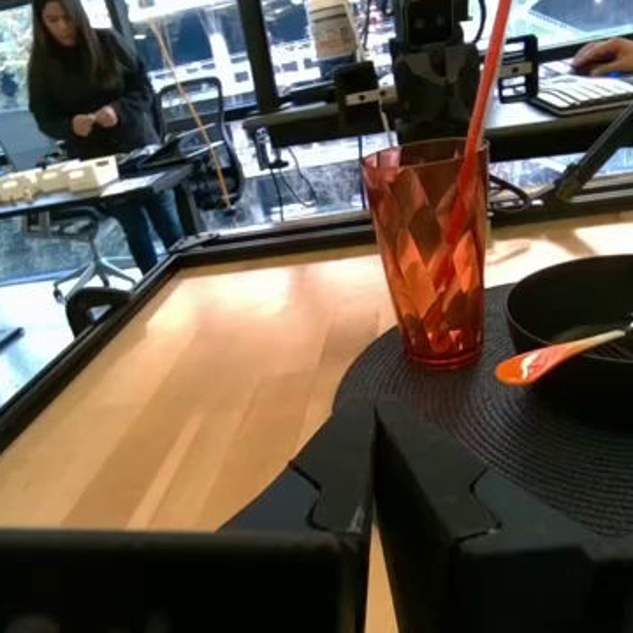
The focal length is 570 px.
How wide does the cup located at (431, 227) measure?
1) 1.7 cm 2) 3.7 cm 3) 7.7 cm
Answer: 3) 7.7 cm
Guess the length of the cup located at (431, 227).
1) 110.9 cm 2) 32.8 cm 3) 17.9 cm 4) 60.3 cm
Answer: 3) 17.9 cm
